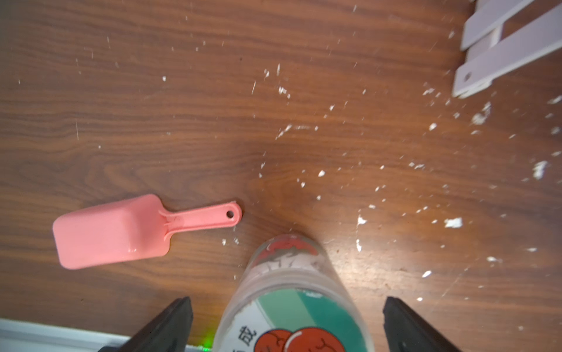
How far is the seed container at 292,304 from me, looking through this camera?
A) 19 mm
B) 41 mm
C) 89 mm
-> C) 89 mm
